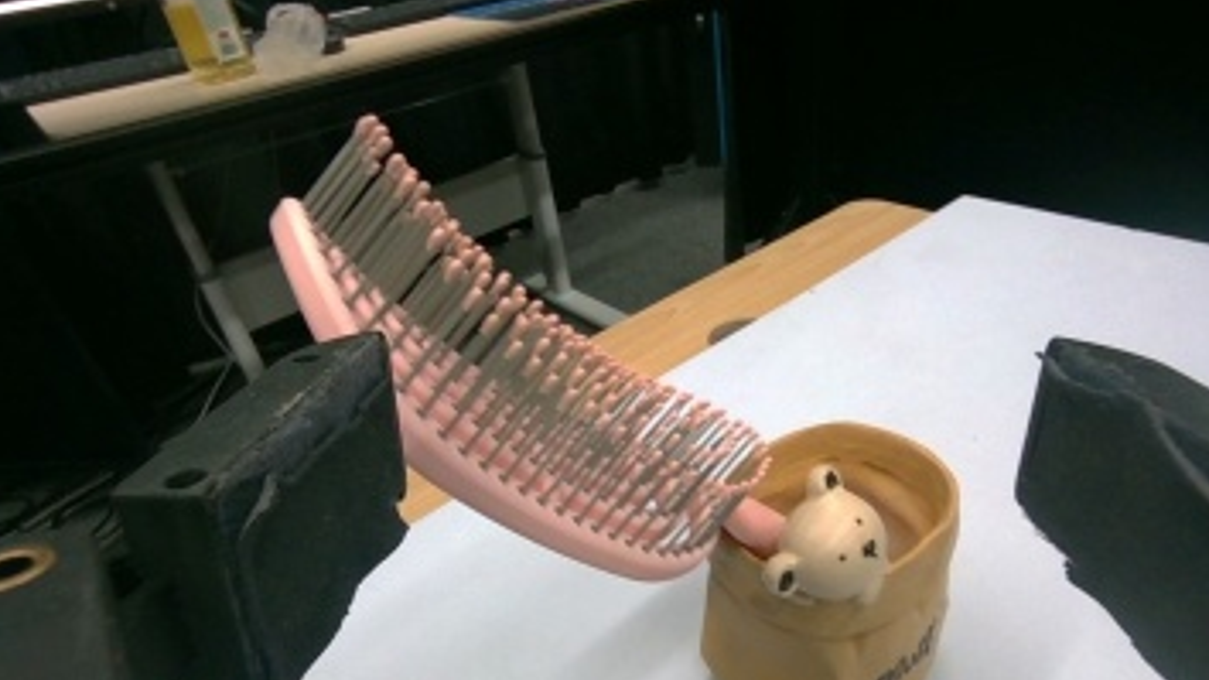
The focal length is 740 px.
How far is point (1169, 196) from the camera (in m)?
0.935
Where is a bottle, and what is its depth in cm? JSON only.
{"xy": [213, 49], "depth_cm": 99.5}
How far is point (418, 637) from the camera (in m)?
0.298
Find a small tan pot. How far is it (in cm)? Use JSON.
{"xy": [817, 668], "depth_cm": 21.1}
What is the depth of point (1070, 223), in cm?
53.2
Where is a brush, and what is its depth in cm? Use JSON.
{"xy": [585, 452], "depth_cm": 15.0}
